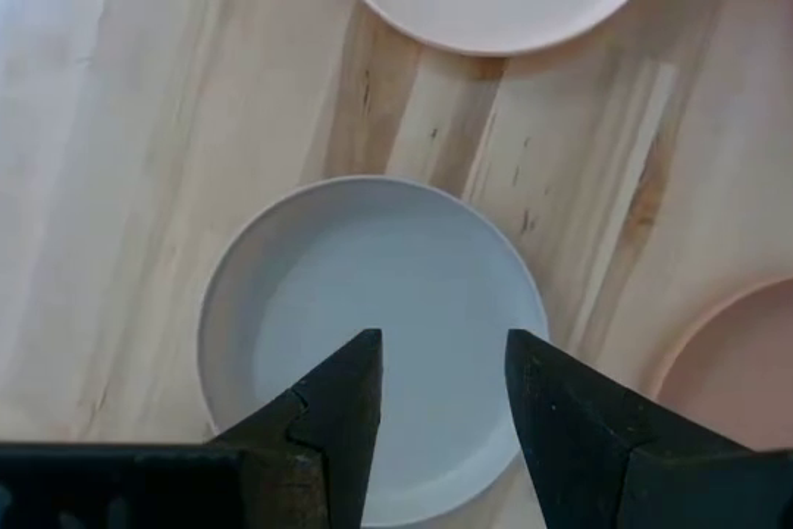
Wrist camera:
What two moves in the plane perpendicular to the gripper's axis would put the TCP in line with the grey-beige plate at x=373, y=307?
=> left: 0.029 metres, then down: 0.056 metres
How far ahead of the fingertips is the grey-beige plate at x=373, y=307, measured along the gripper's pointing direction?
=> ~0.146 metres
